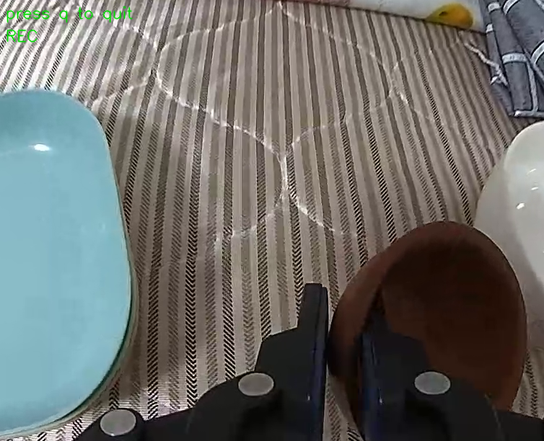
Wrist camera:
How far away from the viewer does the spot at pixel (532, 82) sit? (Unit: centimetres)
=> About 26.1 cm
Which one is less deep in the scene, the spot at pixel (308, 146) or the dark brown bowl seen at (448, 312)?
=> The dark brown bowl seen at (448, 312)
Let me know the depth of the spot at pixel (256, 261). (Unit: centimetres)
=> About 19.9 cm
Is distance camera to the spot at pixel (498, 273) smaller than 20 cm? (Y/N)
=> Y
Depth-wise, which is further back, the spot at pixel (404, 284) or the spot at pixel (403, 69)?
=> The spot at pixel (403, 69)
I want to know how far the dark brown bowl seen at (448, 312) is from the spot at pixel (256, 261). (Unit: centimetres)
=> About 9.2 cm
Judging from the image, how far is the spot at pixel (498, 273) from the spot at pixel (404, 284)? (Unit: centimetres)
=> About 3.0 cm
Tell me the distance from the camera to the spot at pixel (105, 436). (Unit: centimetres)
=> About 6.9 cm
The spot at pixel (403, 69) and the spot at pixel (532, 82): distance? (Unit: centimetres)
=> About 9.5 cm
